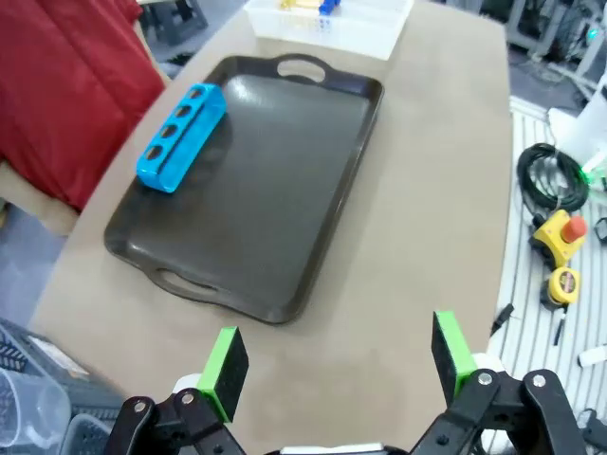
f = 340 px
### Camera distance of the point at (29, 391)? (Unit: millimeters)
Approximately 264 millimeters.

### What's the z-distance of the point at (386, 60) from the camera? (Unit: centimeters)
Estimated at 55.0 centimeters.

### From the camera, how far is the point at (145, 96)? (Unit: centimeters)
Depth: 58.0 centimeters.

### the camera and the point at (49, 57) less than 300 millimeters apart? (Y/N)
N.

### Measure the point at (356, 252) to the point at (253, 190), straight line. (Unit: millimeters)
Close to 157 millimeters.

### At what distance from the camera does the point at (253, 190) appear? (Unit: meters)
Roughly 0.450 meters.

